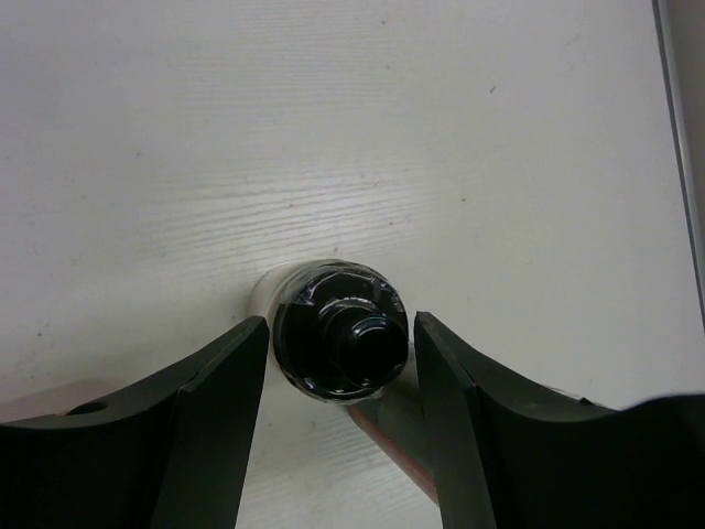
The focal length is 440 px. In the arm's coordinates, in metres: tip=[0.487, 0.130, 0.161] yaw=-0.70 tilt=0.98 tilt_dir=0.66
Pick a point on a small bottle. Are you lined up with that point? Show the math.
Small bottle: at (334, 313)
Where the gripper would land, going straight down: (339, 324)
Error right in the picture ≈ 0.001 m
Error up in the picture ≈ 0.003 m
Picture right, in the arm's axes = (cos(yaw), sin(yaw)) = (cos(-0.70), sin(-0.70)) = (0.765, -0.644)
Picture up, in the arm's axes = (-sin(yaw), cos(yaw)) = (0.644, 0.765)
Move = error right * picture right + error up * picture up = 0.001 * (0.765, -0.644) + 0.003 * (0.644, 0.765) = (0.003, 0.002) m
New position = tip + move = (0.487, 0.130) + (0.003, 0.002) = (0.490, 0.132) m
Distance to move = sqrt(0.003^2 + 0.002^2) = 0.004 m
Lined up (within 0.02 m)? 0.004 < 0.02, so yes
